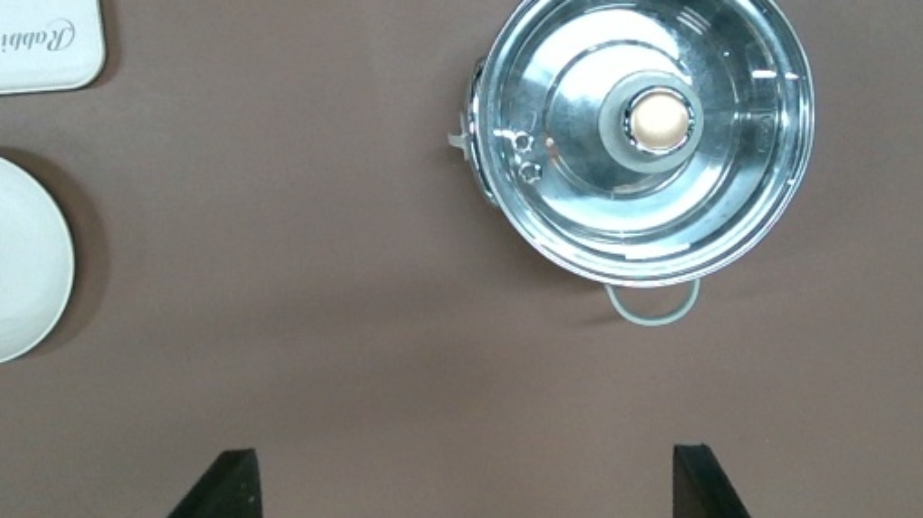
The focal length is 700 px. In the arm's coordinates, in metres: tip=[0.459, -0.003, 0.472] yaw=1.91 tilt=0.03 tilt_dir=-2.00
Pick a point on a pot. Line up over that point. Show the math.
Pot: pixel (637, 136)
Where the gripper would land: (508, 219)
Gap right in the image ≈ 0.089 m
Gap up in the image ≈ 0.074 m
Image right, in the arm's axes = (cos(yaw), sin(yaw)) = (cos(1.91), sin(1.91)) = (-0.333, 0.943)
Image up, in the arm's axes = (-sin(yaw), cos(yaw)) = (-0.943, -0.333)
Move = gap right × image right + gap up × image up = 0.089 × (-0.333, 0.943) + 0.074 × (-0.943, -0.333) = (-0.099, 0.059) m
Goal = tip + move = (0.459, -0.003) + (-0.099, 0.059) = (0.360, 0.056) m
Distance to move = √((-0.099)² + 0.059²) = 0.115 m
Lined up before moving (within 0.02 m)? 0.115 ≥ 0.02, so no
